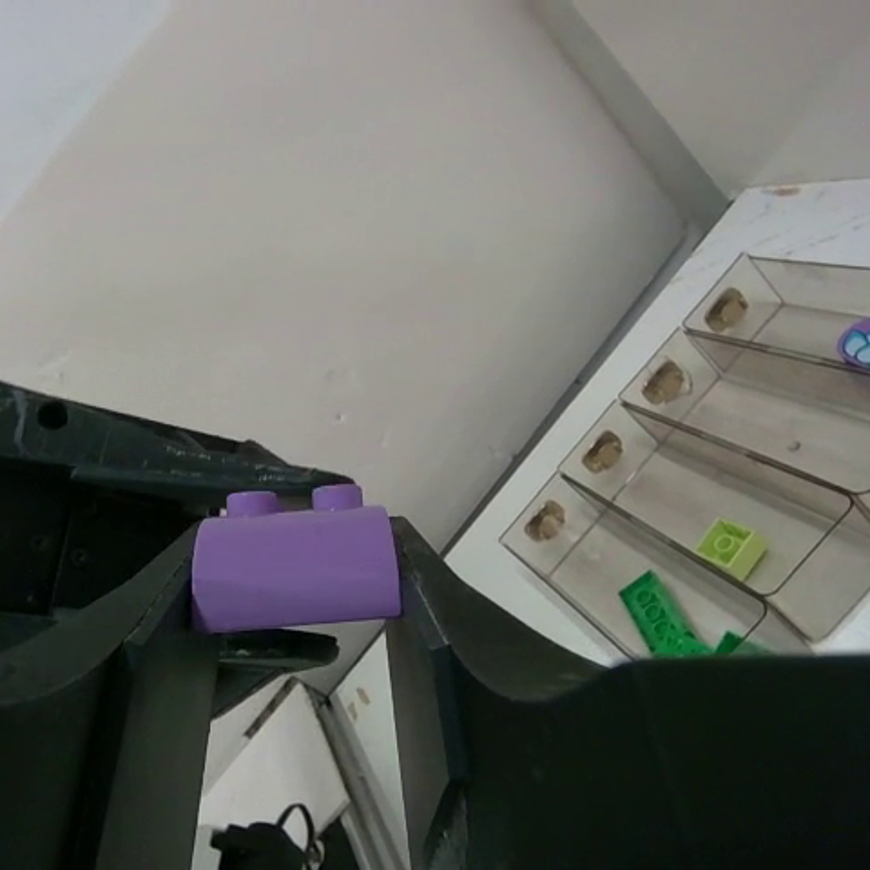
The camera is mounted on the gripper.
Prompt: Measure the purple lego for me, longest side. (Unit: inches)
Response: Approx. 1.3 inches.

Prompt: How far back from the lens is the purple lego (inches)?
Response: Approx. 4.4 inches.

Prompt: Planning a pinch grasp on the purple lego: how wide is it (inches)?
Response: Approx. 0.8 inches.

